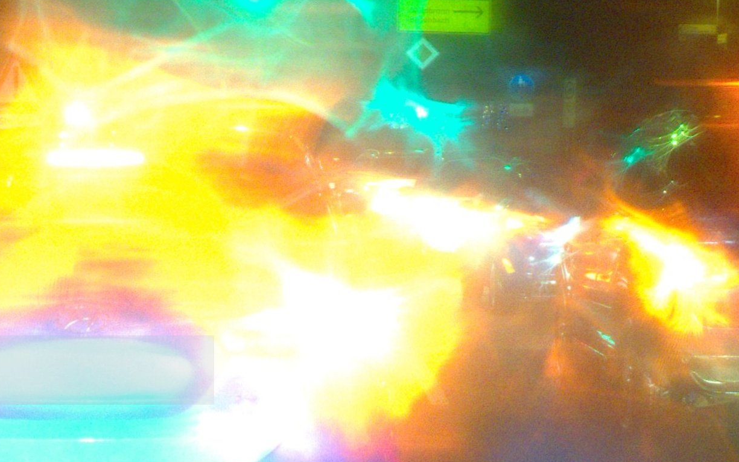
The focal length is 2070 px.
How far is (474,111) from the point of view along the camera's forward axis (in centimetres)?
4996

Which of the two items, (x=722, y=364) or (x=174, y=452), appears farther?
(x=722, y=364)

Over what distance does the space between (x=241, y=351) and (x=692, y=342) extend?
4.64 m

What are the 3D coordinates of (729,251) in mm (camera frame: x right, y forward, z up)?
(1704, 9863, -96)

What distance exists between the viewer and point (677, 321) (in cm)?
990

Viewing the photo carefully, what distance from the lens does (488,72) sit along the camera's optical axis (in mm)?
49948

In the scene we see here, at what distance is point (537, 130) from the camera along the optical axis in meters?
46.1

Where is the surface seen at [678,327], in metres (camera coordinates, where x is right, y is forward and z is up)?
(1.46, 9.87, -0.46)

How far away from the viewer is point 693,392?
9840 millimetres

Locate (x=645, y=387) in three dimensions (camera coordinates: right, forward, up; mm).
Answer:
(1426, 10782, -803)

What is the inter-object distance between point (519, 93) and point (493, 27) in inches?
66.2

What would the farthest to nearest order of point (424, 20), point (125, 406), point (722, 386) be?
point (424, 20), point (722, 386), point (125, 406)

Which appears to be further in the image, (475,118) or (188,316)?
(475,118)

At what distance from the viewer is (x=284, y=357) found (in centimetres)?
567

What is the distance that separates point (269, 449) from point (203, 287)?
470mm

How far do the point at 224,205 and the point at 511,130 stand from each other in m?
40.6

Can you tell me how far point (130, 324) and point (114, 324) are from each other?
1.6 inches

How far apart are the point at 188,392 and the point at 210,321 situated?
0.68 ft

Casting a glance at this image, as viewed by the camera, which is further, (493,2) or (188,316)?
(493,2)

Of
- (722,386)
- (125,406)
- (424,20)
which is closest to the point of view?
(125,406)

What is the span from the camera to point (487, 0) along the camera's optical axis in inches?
1963

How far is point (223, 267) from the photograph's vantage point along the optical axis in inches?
221

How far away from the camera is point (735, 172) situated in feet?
32.4
